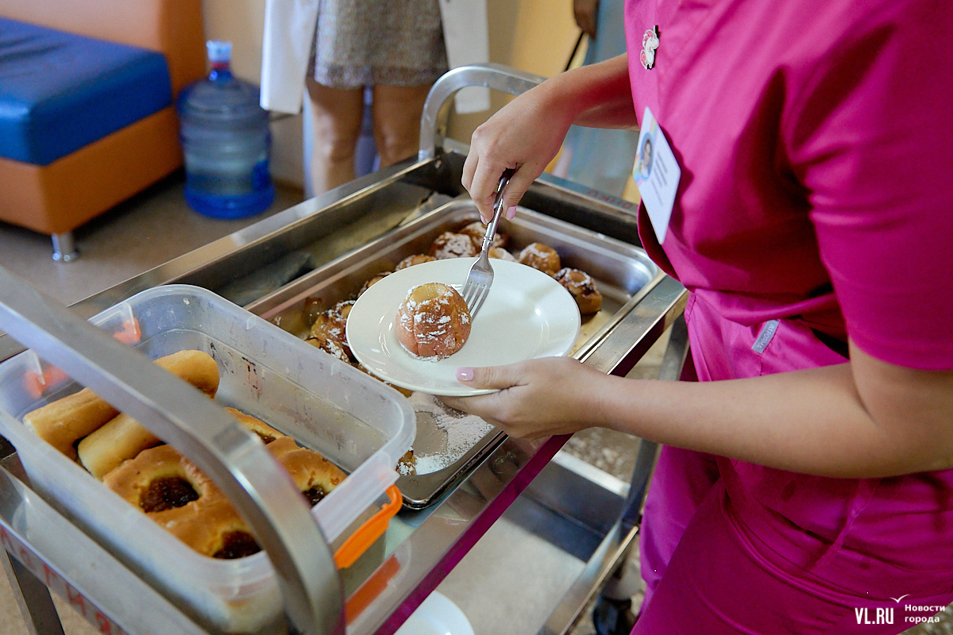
Query: Nearer to camera: the clear plastic container located at <224, 142>, or the metal fork? Answer in a sentence.
Result: For the clear plastic container located at <224, 142> versus the metal fork, closer to the camera is the metal fork.
Query: check: width of the stainless steel tray located at <414, 239> < 12 cm? (Y/N)
Result: N
Query: I need the length of the white ceramic plate located at <491, 332>. Give it in cm. Answer in a sentence.
Result: Along its longest axis, the white ceramic plate located at <491, 332> measures 21.2 cm.
Query: How much length does the clear plastic container located at <224, 142> have (cm)? Answer in a sentence.
Result: The length of the clear plastic container located at <224, 142> is about 40.0 cm.
Query: In the actual world, the clear plastic container located at <224, 142> is how far from the id badge located at <656, 175> (cm)? Answer in a sentence.
Result: Going straight from the clear plastic container located at <224, 142> to the id badge located at <656, 175> covers 162.8 cm.
Query: Compare the depth of the white ceramic plate located at <491, 332> and the stainless steel tray located at <414, 239>. Which is farther? Answer in a sentence.
Result: From the camera's viewpoint, the farther of the white ceramic plate located at <491, 332> and the stainless steel tray located at <414, 239> is the stainless steel tray.
Query: Actual length of the id badge, please. Give it in cm. Answer in a sentence.
Result: The estimated length of the id badge is 10.3 cm.
